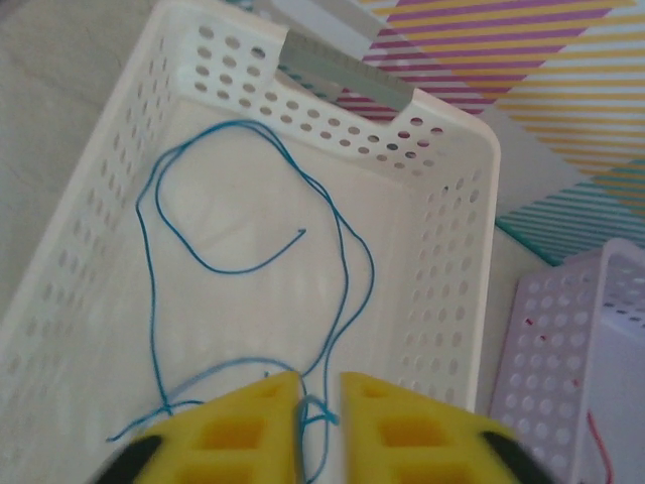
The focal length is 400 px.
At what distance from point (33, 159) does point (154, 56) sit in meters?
0.106

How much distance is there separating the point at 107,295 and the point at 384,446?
0.215 meters

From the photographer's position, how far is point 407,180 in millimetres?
303

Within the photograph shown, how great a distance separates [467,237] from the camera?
237 millimetres

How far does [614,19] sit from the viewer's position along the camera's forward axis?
0.190m

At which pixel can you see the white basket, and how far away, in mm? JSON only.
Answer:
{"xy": [448, 243], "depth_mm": 252}

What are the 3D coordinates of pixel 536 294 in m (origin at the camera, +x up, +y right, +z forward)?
(-0.039, 0.165, 0.295)

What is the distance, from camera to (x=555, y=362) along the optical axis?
0.831ft

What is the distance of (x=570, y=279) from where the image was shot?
0.271 metres

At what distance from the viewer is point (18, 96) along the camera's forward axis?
9.60 inches

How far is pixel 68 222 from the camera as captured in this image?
6.44 inches

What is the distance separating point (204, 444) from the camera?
0.067m

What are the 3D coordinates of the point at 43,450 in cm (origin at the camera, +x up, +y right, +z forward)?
(-10.8, -14.3, 20.5)

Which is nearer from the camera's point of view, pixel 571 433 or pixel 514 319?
pixel 571 433

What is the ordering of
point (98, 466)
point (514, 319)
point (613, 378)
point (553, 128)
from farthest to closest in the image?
point (613, 378) → point (514, 319) → point (553, 128) → point (98, 466)

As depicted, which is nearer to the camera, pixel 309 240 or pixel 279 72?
pixel 279 72

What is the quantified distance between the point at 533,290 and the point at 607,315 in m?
0.090

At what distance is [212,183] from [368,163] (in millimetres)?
114
